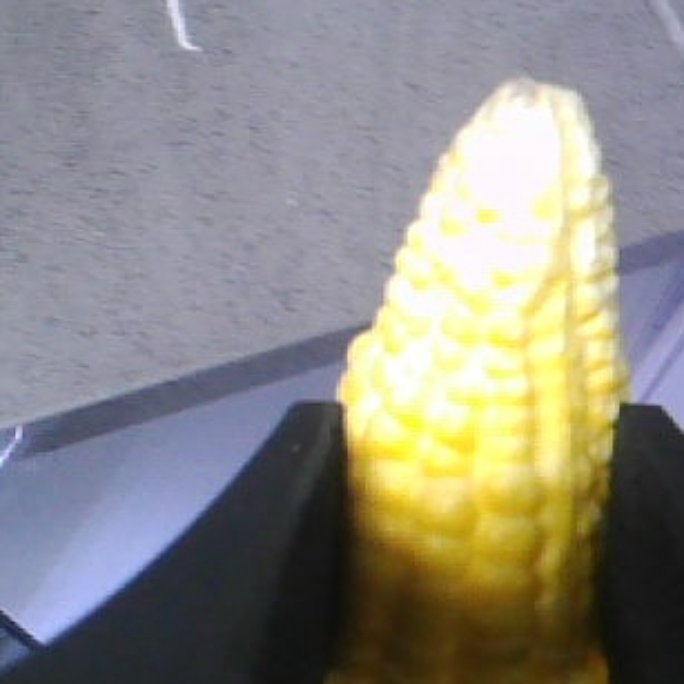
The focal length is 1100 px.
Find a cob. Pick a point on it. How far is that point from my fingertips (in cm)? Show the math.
Where the fingertips would meet: pixel (478, 486), depth: about 12.0 cm
Cob: pixel (484, 379), depth: about 10.4 cm
Forward = object depth - fingertip depth = 10.4 - 12.0 = -1.6 cm
Right of the fingertips: about 0.1 cm
Down from the fingertips: about -1.4 cm
Total distance = sqrt(forward^2 + right^2 + down^2) = sqrt((-1.6)^2 + 0.1^2 + (-1.4)^2) = 2.1 cm
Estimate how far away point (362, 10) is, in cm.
57.0
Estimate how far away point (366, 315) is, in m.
0.472
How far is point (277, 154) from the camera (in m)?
0.516
